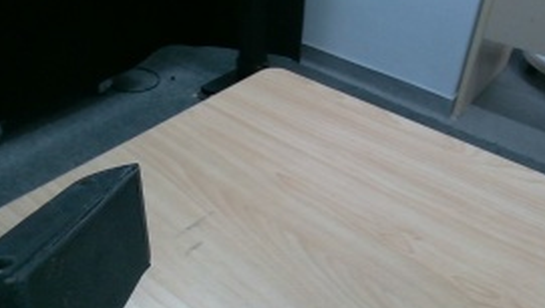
Quick check: how far is point <151, 83> from point <173, 224>? Measure in cm. Format: JSON Answer: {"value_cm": 151}
Which is the more faraway one, point <151, 83> or point <266, 129>? Format: JSON Answer: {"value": "point <151, 83>"}
Need to know if point <453, 145> is further from the camera than point <147, 91>. Format: JSON Answer: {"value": false}
How far do you reckon point <453, 145> is from point <175, 131>? Measure in cm. Format: JSON Answer: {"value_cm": 32}
Is point <369, 164> set back farther from the camera than point <173, 224>? Format: JSON Answer: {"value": true}
Say the depth of point <175, 131>. Measure in cm. Format: JSON Answer: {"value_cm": 51}
